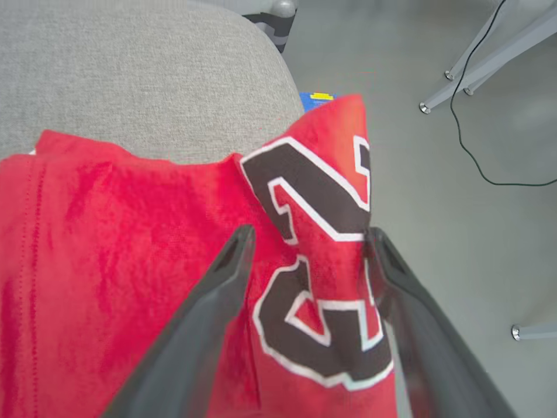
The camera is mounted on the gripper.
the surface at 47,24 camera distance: 229 mm.
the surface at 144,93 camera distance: 230 mm.
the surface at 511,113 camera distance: 1071 mm.
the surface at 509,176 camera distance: 981 mm.
